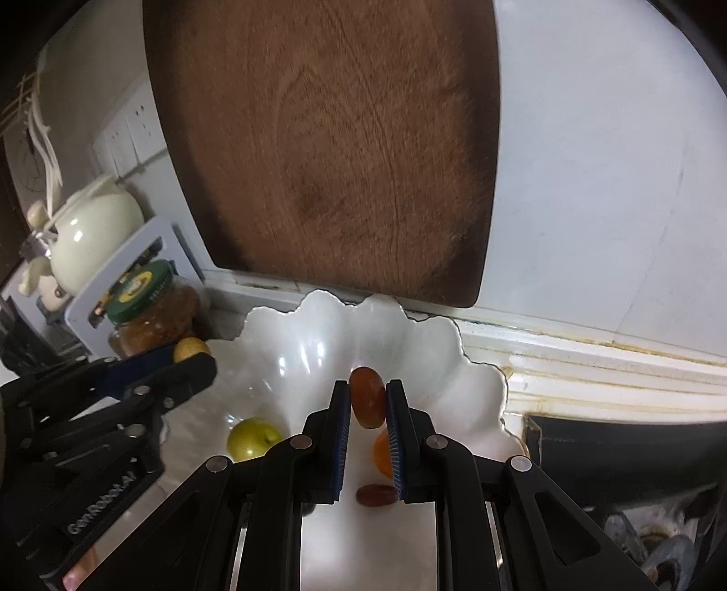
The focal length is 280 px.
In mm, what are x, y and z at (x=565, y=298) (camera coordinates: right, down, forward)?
(164, -12, 190)

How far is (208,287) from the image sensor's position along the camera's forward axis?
0.349 meters

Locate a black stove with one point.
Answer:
[636, 477]

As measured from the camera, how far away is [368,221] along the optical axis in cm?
17.2

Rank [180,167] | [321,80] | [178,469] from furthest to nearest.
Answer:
[180,167] → [178,469] → [321,80]

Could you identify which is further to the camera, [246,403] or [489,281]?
[246,403]

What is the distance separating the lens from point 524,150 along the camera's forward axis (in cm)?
12.9

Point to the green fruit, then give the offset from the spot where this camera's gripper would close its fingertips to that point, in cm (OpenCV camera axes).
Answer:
(250,438), offset (-9.0, 5.9, 5.5)

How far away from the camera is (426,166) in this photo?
133 millimetres

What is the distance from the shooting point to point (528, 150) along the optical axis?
5.01 inches

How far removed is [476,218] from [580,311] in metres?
0.142

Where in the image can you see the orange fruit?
[381,452]

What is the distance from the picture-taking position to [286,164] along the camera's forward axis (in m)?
0.160

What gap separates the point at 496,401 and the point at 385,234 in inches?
5.33

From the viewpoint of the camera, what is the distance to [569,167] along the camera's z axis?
0.122 metres

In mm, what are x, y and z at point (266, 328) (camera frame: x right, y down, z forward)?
(-95, 15, 253)

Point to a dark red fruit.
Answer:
(376, 495)

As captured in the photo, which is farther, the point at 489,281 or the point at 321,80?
the point at 489,281

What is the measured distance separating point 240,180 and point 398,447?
204 mm

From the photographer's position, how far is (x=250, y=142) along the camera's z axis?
6.07 inches

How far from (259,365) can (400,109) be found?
239 mm

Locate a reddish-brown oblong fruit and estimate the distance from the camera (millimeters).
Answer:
[367, 402], 112 millimeters
